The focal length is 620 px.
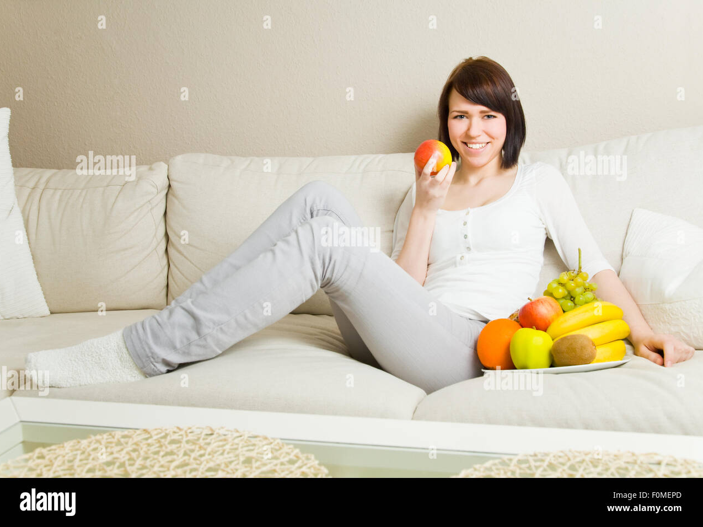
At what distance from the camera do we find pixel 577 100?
2.03 metres

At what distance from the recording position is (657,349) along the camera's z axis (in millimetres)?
1375

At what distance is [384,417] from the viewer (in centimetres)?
116

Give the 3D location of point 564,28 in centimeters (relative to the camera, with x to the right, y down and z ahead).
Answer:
(70, -77, 201)

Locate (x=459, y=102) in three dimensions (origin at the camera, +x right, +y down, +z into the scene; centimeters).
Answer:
(30, -45, 173)

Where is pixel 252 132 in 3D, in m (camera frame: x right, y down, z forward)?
(-0.38, -0.50, 2.34)

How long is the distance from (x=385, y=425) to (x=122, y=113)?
78.6 inches

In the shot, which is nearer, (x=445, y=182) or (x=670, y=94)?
(x=445, y=182)

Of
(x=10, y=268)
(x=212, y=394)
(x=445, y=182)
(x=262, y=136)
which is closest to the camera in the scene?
(x=212, y=394)

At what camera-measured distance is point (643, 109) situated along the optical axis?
1990mm

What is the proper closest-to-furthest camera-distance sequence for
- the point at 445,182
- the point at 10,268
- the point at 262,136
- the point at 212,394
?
the point at 212,394
the point at 445,182
the point at 10,268
the point at 262,136

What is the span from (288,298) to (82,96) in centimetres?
172

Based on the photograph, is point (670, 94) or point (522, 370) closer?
point (522, 370)

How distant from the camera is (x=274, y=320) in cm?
132

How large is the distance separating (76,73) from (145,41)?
13.4 inches

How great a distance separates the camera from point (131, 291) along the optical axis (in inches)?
78.9

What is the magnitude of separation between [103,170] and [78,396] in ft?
3.68

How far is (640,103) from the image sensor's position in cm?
199

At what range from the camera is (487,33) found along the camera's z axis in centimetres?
208

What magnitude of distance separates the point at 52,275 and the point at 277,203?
0.78m

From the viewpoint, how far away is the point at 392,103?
220 cm

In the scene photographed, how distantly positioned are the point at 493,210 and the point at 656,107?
0.79m

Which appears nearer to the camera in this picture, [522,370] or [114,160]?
[522,370]
